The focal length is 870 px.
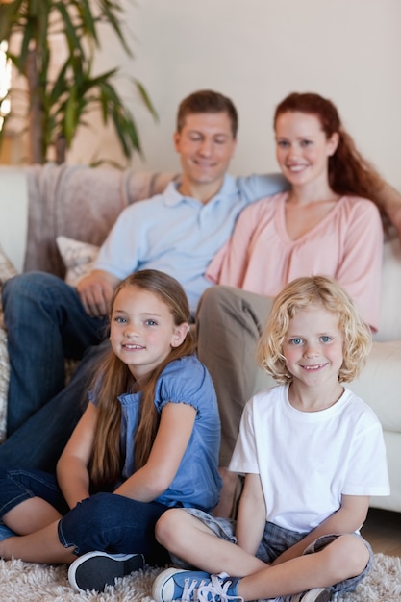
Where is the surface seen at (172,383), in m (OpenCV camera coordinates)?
(-0.06, 0.16, 1.73)

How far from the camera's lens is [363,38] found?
311 cm

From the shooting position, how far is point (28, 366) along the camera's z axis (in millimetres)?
2258

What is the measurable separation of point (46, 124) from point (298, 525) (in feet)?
8.10

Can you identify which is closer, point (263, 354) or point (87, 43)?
point (263, 354)

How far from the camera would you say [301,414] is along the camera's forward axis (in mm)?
1597

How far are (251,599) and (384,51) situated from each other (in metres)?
2.17

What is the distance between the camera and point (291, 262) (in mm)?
2451

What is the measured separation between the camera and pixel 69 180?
2.98 metres

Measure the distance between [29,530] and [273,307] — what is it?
0.69 m

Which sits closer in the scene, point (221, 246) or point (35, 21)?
point (221, 246)

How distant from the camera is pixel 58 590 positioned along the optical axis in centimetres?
155

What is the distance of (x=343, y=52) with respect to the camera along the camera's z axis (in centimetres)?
316

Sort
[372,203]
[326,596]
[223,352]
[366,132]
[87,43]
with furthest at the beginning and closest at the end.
[87,43], [366,132], [372,203], [223,352], [326,596]

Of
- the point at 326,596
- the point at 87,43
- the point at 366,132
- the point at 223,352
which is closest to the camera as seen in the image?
the point at 326,596

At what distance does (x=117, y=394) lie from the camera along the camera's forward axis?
1.86 meters

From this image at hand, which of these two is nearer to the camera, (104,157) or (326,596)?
(326,596)

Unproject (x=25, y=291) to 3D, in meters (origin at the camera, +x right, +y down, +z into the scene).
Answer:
(-0.47, -0.02, 2.34)

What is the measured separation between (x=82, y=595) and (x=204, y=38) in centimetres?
257

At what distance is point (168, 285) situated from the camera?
1.82 meters

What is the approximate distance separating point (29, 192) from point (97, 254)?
0.39m

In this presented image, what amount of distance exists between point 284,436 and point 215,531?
0.21 meters

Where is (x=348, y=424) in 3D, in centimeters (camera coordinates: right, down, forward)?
(27, 22, 157)
